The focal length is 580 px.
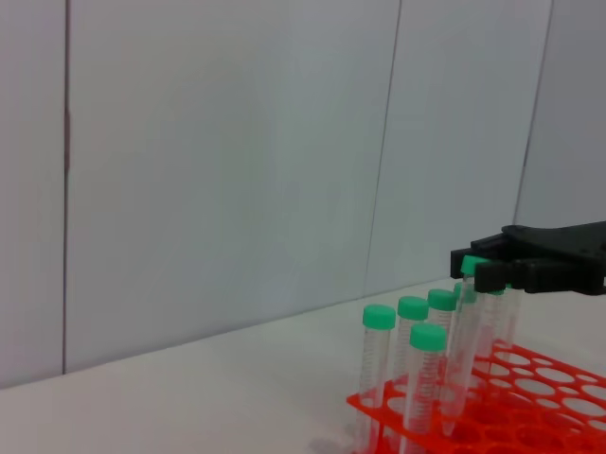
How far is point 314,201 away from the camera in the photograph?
654 millimetres

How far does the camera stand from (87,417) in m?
0.426

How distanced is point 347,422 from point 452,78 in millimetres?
503

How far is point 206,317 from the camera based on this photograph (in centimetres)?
58.8

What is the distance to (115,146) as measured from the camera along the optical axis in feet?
1.581

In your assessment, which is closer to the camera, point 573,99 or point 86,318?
point 86,318

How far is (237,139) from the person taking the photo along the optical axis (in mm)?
562

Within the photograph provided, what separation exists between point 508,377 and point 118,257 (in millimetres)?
338

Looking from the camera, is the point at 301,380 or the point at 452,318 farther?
the point at 301,380

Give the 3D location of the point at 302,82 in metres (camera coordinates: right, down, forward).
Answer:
(0.006, -0.153, 0.600)

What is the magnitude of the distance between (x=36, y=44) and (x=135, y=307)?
0.775 ft

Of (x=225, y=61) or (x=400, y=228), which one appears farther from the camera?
(x=400, y=228)

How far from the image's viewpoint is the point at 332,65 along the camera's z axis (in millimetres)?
623

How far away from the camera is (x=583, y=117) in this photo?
2.929 ft

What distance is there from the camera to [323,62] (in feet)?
2.012

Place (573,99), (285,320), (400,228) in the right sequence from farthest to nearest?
1. (573,99)
2. (400,228)
3. (285,320)

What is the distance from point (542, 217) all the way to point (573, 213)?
49 millimetres

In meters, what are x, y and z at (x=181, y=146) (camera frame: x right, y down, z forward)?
(-0.104, -0.076, 0.522)

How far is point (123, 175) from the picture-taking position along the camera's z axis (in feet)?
1.616

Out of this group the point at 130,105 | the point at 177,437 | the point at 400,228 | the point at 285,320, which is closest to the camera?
the point at 177,437

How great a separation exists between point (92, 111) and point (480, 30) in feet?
1.820

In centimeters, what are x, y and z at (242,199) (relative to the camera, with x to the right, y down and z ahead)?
(-5.5, -3.1, 58.4)

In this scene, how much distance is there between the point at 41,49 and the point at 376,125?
0.388 meters
